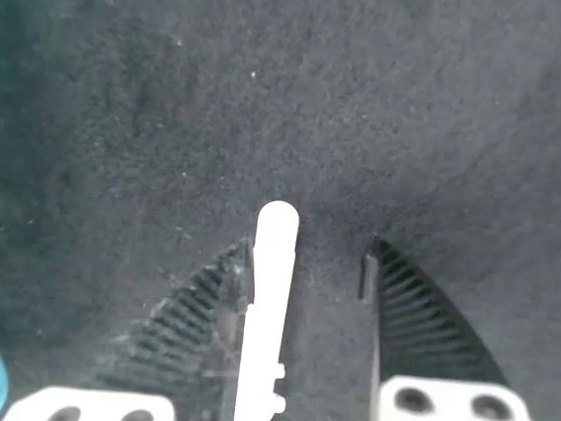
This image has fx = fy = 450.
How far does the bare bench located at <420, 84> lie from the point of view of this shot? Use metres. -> 0.118
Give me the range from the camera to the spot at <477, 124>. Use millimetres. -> 121
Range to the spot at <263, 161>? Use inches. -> 5.1
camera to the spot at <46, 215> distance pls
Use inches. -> 5.5
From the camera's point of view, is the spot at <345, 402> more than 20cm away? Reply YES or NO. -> NO
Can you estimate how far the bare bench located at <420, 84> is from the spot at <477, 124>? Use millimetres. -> 20
